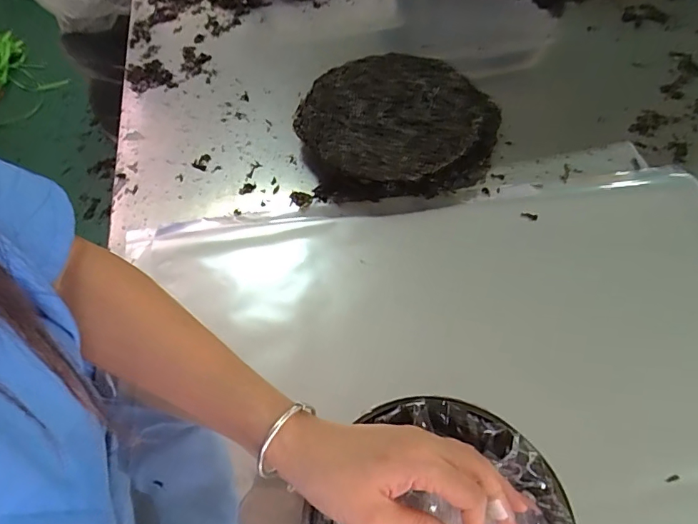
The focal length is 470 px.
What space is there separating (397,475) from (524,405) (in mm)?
217

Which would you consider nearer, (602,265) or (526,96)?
(602,265)

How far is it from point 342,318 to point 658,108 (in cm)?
49.7

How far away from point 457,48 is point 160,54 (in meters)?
0.526

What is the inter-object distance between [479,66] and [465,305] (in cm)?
70.8

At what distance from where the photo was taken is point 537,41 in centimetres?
84.4

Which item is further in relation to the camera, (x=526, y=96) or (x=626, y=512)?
(x=526, y=96)

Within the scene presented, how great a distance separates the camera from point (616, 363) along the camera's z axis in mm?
469

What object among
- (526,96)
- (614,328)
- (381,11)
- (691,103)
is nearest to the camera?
(614,328)

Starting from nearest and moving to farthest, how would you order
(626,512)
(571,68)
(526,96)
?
(626,512) → (571,68) → (526,96)

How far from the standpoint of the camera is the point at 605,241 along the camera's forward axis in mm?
505

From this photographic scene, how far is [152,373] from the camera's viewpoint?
33.3 centimetres

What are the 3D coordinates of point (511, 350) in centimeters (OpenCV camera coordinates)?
(16.7, 9.2, 48.4)

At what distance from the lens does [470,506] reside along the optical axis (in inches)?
11.38

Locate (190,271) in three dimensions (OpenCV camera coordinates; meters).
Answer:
(-0.173, 0.011, 0.512)

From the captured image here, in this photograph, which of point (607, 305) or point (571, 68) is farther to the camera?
point (571, 68)

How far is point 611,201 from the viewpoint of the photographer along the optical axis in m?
0.537

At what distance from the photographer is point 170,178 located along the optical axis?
0.581 m

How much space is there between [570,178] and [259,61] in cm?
47.1

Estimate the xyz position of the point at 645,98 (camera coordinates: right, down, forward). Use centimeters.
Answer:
(39.9, -22.1, 63.2)

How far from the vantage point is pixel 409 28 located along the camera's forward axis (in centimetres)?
87.7

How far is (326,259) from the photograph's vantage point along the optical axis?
0.502 meters

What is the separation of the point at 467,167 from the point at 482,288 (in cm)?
14.2
